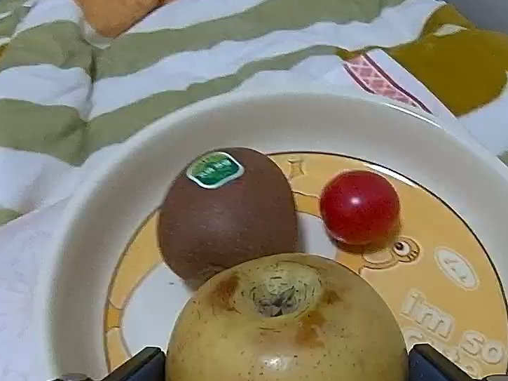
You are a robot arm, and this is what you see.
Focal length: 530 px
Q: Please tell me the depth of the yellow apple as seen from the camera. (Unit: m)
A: It's 0.119 metres away.
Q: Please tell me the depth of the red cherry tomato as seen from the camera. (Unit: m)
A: It's 0.207 metres away.
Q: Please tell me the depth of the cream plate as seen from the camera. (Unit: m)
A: It's 0.214 metres away.
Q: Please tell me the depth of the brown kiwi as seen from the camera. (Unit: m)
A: It's 0.182 metres away.
